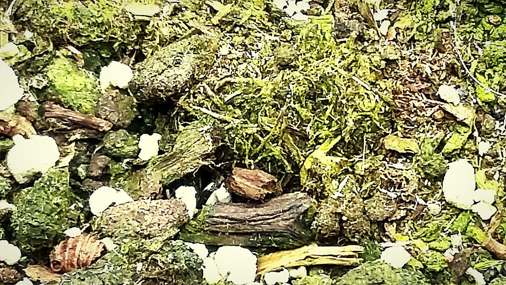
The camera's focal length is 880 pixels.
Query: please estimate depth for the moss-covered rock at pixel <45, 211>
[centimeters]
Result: 16.5 cm
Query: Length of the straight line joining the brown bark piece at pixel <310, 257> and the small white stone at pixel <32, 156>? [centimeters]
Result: 5.6 cm
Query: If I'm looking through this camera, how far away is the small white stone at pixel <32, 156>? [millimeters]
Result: 167 mm
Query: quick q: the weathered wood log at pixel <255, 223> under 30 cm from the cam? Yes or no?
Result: yes
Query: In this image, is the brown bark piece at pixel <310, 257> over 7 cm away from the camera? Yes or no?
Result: yes
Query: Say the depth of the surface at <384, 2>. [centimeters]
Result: 18.1 cm
